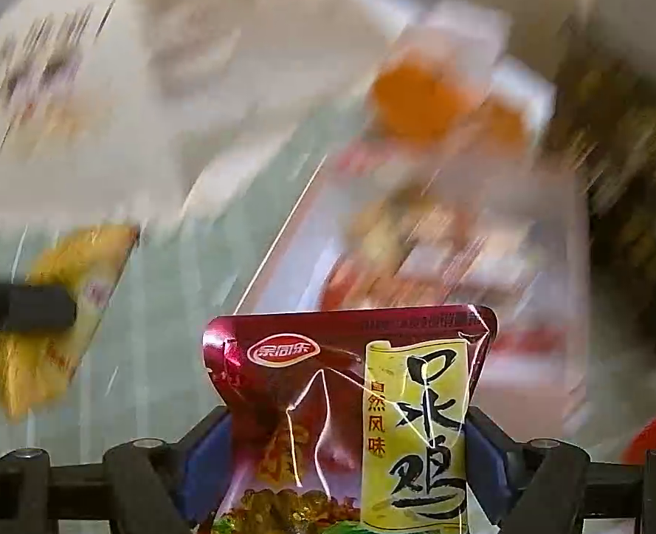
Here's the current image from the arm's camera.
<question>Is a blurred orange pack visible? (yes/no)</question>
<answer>yes</answer>
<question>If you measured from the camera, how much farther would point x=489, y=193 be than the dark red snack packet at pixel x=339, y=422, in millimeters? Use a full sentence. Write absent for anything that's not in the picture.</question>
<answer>The distance from the camera to point x=489, y=193 exceeds that to the dark red snack packet at pixel x=339, y=422 by 292 mm.</answer>
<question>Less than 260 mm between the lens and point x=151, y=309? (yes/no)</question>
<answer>no</answer>
